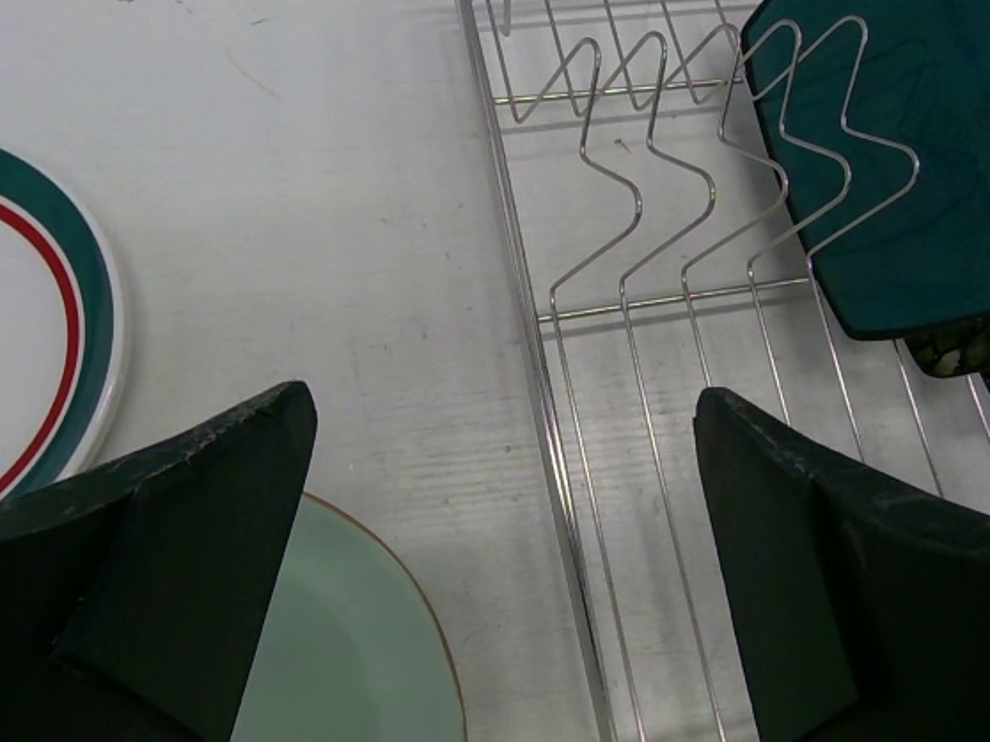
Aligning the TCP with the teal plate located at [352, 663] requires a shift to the left.
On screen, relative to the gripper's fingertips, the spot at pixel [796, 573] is lower.
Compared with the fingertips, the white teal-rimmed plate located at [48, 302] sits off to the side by 19.6 cm to the left.
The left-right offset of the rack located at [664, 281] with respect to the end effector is 7.1 cm to the right.
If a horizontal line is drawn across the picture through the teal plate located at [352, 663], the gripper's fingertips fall above it.
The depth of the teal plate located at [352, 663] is 26.5 cm.
